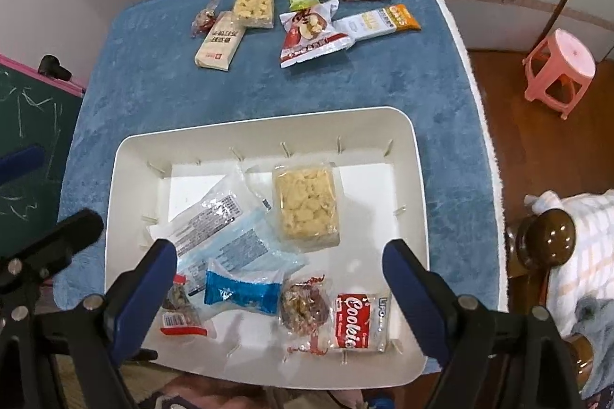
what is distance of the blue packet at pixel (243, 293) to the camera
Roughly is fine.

27 cm.

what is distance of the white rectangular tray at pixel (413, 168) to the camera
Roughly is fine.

23 cm.

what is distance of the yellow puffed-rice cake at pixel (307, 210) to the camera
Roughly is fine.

28 cm.

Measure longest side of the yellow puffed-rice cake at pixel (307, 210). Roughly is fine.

I make the yellow puffed-rice cake at pixel (307, 210) about 9 cm.

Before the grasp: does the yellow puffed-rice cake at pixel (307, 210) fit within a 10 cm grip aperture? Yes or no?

Yes

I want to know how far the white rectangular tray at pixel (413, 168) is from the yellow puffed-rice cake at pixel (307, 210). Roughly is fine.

11 cm or so.

